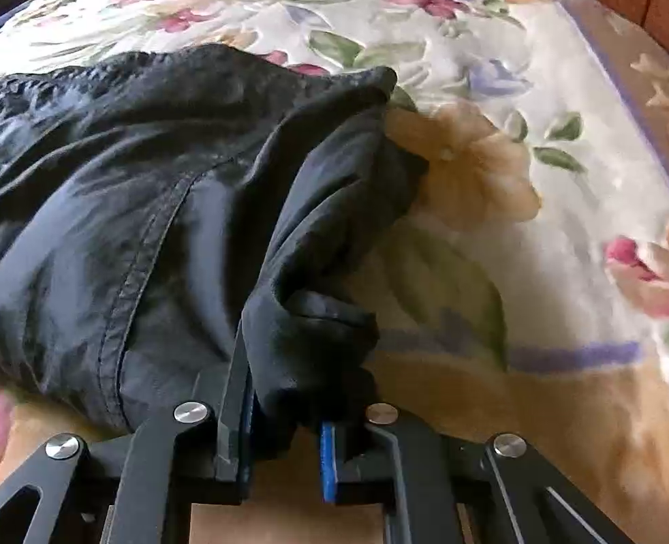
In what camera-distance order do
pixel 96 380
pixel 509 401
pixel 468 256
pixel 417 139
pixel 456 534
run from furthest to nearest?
1. pixel 417 139
2. pixel 468 256
3. pixel 509 401
4. pixel 96 380
5. pixel 456 534

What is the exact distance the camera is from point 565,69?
38.8 centimetres

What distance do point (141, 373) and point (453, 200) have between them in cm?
22.4

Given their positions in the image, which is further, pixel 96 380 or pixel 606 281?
pixel 606 281

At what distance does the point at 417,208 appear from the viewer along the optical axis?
0.915ft

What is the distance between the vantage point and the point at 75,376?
13.8 centimetres

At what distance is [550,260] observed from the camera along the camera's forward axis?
0.805ft

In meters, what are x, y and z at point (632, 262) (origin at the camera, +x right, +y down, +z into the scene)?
(0.193, 0.000, 0.232)

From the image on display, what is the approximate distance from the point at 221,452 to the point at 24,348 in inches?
5.12

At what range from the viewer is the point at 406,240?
262 mm

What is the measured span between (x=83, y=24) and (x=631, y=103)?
2.610ft

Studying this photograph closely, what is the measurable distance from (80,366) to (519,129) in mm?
365

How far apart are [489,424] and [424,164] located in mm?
189

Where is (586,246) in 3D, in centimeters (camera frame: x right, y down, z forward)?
(16.6, -1.2, 25.0)

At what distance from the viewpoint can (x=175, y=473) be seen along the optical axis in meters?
0.063

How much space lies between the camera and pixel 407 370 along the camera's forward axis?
20.7 centimetres

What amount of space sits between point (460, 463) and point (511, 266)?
0.631 feet

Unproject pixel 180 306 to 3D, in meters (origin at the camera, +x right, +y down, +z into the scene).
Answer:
(-0.055, 0.013, 0.150)

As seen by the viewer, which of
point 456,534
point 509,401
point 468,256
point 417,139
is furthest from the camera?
point 417,139

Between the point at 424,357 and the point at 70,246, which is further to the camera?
the point at 424,357

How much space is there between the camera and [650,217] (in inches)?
10.00

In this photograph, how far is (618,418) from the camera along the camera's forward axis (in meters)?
0.169
